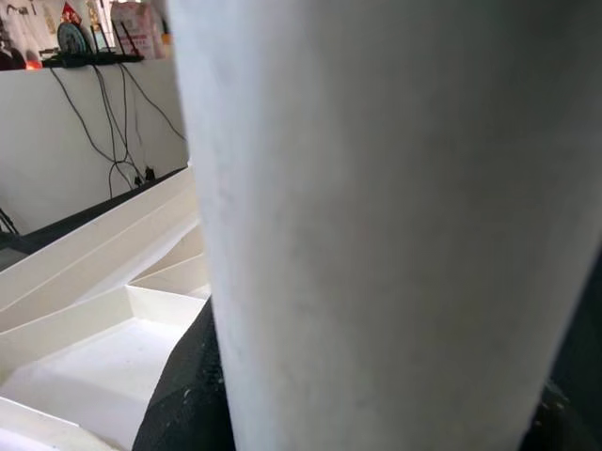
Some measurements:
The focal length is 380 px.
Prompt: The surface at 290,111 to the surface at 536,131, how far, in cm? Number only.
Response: 3

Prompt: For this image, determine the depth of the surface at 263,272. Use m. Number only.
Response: 0.05

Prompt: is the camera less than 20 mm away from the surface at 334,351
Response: no

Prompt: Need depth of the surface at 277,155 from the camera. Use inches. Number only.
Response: 2

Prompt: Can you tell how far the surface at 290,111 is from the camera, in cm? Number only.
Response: 4

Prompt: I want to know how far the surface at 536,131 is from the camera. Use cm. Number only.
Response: 4

